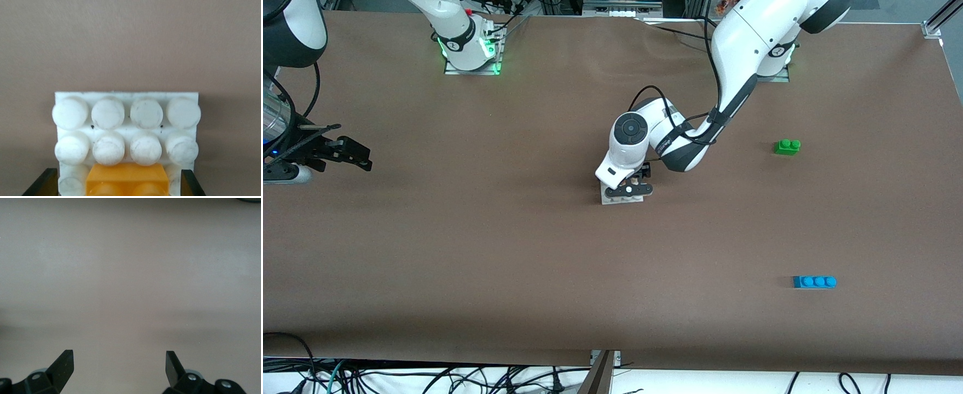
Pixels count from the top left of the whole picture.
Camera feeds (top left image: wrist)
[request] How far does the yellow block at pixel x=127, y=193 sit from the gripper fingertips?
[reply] 1.5 centimetres
